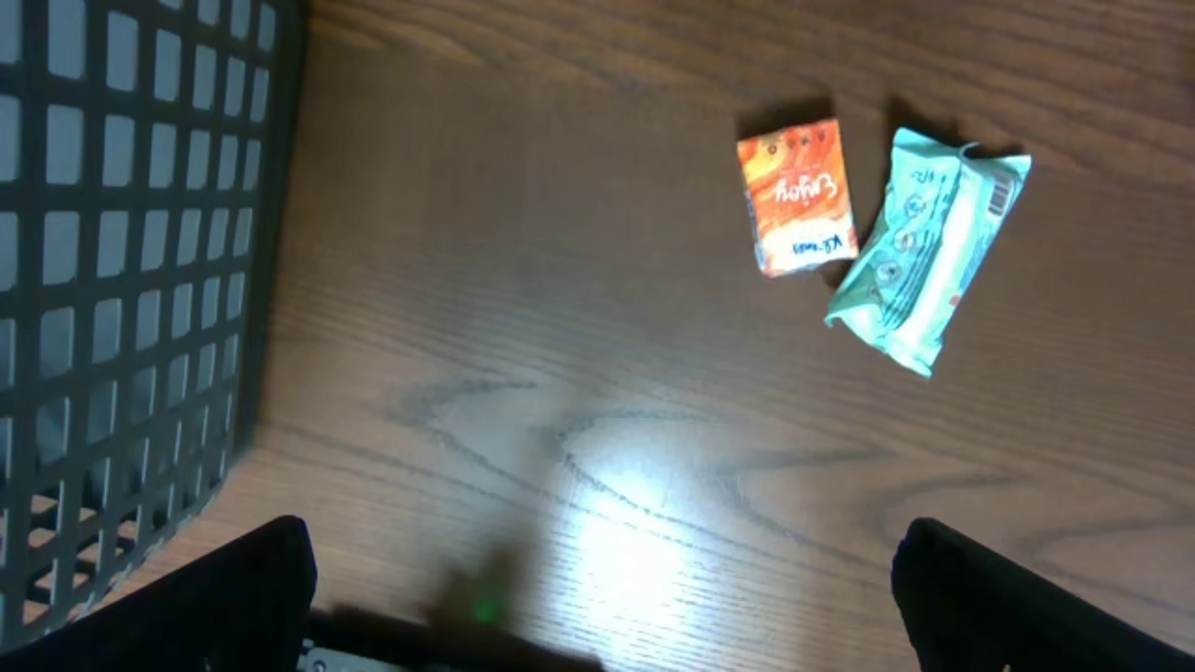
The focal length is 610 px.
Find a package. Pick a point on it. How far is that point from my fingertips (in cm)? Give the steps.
Where the fingertips would meet: pixel (596, 551), depth ≈ 9.5 cm
Package: pixel (953, 195), depth ≈ 32.0 cm
Ahead = object depth - fingertip depth = 32.0 - 9.5 = 22.5 cm
Right of the fingertips ≈ 18.8 cm
Down from the fingertips ≈ -10.9 cm
Straight-line distance = √(ahead² + right² + down²) = √(22.5² + 18.8² + (-10.9)²) = 31.3 cm
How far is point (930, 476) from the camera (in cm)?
37.2
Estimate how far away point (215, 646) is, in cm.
7.4
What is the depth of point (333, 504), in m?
0.414
